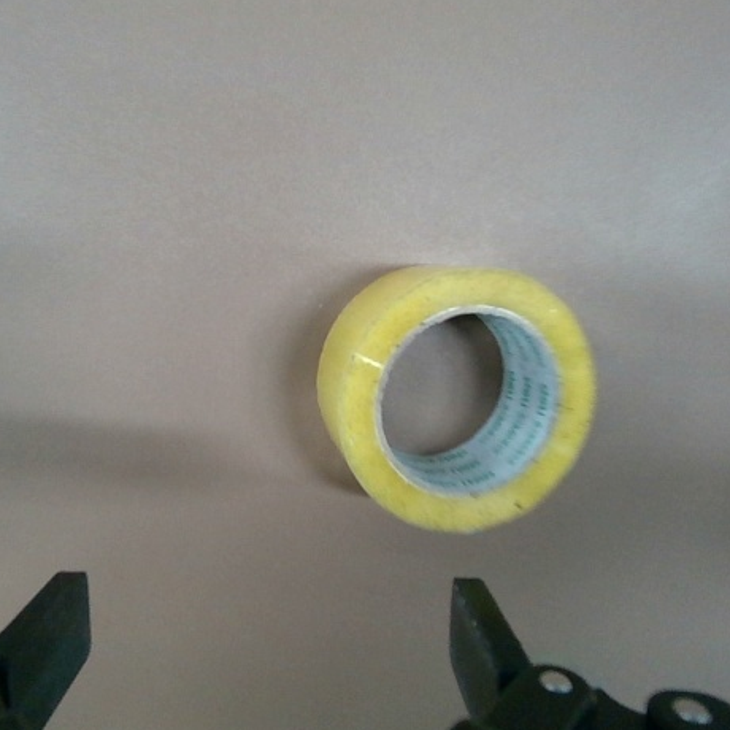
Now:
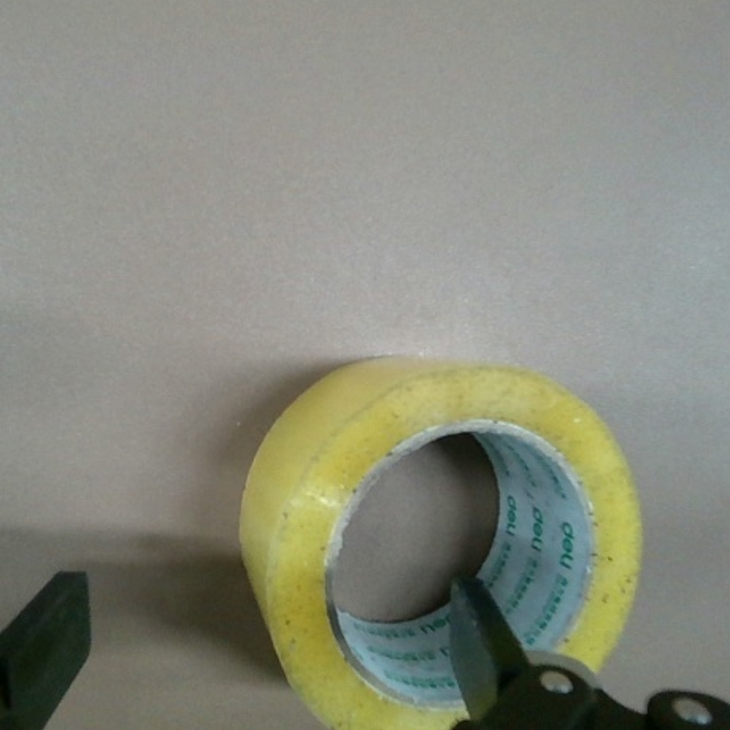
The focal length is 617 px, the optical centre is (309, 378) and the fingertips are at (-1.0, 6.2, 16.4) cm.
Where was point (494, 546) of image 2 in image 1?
[497, 407]
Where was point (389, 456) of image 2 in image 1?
[422, 325]
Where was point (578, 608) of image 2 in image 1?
[546, 441]
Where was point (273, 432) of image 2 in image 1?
[345, 312]
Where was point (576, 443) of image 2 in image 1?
[552, 327]
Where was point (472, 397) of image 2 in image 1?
[480, 289]
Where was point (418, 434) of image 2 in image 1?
[442, 311]
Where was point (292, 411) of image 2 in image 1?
[359, 298]
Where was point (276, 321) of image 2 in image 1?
[350, 235]
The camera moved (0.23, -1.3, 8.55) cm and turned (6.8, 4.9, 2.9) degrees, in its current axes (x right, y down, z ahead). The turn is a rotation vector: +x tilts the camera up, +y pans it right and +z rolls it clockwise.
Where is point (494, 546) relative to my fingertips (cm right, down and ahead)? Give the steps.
Same point in image 1: (497, 407)
Lens distortion: small
Without the rotation = (497, 407) rotated by (-6.8, -4.9, -2.9) degrees = (446, 471)
Disparity in y = 471 - 546 = -75 px
Pixels from centre = 471 - 378 = 93 px
Depth = (focal length * move down - pixels from centre * move ahead) / disparity = (617 * (-1.3) - 93 * 8.55) / (-75) = (-802.1 - 795.15) / (-75) = -1597.25 / (-75) = 21.3 cm
Right of the camera = (x - centre x) * depth / focal length = (494 - 309) * 21.3 / 617 = 6.4 cm
Down from the camera = (y - centre y) * depth / focal length = (546 - 378) * 21.3 / 617 = 5.8 cm
From the fingertips = (right, down, depth) - fingertips = (6.4, 5.8, 21.3) - (-1.0, 6.2, 16.4) = (7.4, -0.4, 4.9) cm
Would closing now pinch that exact spot? no
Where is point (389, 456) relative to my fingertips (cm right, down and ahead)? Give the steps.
Same point in image 1: (422, 325)
Lens distortion: small
Without the rotation = (422, 325) rotated by (-6.8, -4.9, -2.9) degrees = (367, 394)
Disparity in y = 394 - 456 = -62 px
Pixels from centre = 394 - 378 = 16 px
Depth = (focal length * move down - pixels from centre * move ahead) / disparity = (617 * (-1.3) - 16 * 8.55) / (-62) = (-802.1 - 136.8) / (-62) = -938.9 / (-62) = 15.1 cm
Right of the camera = (x - centre x) * depth / focal length = (389 - 309) * 15.1 / 617 = 2.0 cm
Down from the camera = (y - centre y) * depth / focal length = (456 - 378) * 15.1 / 617 = 1.9 cm
From the fingertips = (right, down, depth) - fingertips = (2.0, 1.9, 15.1) - (-1.0, 6.2, 16.4) = (3.0, -4.3, -1.3) cm
Would closing now pinch that exact spot? no
